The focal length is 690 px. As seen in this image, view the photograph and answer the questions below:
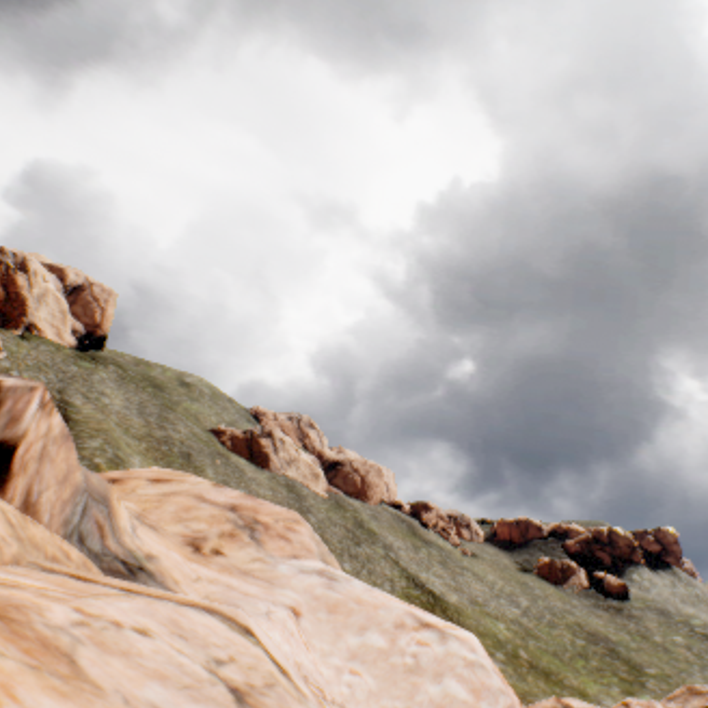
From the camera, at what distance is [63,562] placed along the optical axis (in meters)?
11.6

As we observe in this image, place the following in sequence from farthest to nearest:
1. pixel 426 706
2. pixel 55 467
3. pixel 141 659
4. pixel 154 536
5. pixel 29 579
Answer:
pixel 154 536 → pixel 426 706 → pixel 55 467 → pixel 29 579 → pixel 141 659

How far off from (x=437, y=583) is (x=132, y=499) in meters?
56.2

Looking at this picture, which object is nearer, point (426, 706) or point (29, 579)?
point (29, 579)

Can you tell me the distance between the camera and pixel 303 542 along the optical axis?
2549 centimetres

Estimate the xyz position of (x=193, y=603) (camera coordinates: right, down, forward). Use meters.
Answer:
(-2.13, 3.41, 10.04)

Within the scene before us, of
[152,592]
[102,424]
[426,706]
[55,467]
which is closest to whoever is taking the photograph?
[152,592]

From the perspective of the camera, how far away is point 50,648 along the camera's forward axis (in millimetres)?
6664

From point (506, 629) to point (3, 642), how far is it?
6969cm

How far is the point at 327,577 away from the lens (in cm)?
2322

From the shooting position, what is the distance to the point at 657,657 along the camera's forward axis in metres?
72.8

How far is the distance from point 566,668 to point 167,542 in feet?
180

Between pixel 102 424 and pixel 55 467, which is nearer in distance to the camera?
pixel 55 467

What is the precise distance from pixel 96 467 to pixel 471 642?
48351mm

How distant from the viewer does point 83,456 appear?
6337cm

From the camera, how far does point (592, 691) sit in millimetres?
59863

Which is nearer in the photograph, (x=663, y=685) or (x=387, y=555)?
(x=663, y=685)

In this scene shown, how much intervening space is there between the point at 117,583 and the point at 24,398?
13.6ft

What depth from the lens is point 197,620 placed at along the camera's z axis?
30.2 feet

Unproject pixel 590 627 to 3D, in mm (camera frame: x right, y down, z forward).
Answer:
(27242, 30834, 77816)

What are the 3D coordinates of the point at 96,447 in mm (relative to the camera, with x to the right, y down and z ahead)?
(-22962, 8373, 66465)

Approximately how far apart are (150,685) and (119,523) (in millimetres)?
11825

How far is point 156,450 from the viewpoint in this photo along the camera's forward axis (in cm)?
8141
